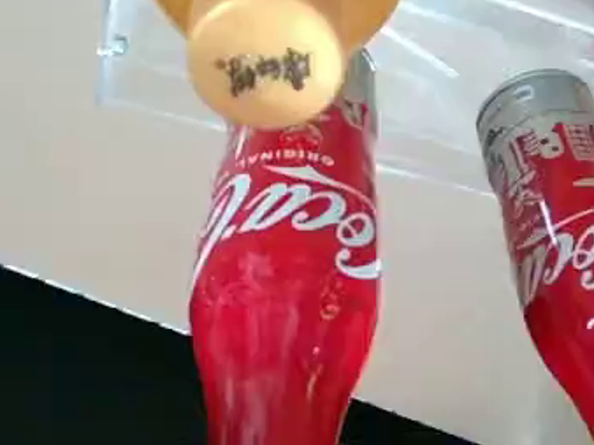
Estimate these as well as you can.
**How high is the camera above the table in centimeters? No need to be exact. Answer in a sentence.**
The camera is at 40 centimeters.

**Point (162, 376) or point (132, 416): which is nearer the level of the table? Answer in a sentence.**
It's point (162, 376).

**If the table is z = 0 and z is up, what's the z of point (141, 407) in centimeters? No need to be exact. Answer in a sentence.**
Its height is 9 centimeters.

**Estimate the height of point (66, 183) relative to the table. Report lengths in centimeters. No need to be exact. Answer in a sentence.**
It's 0 centimeters up.

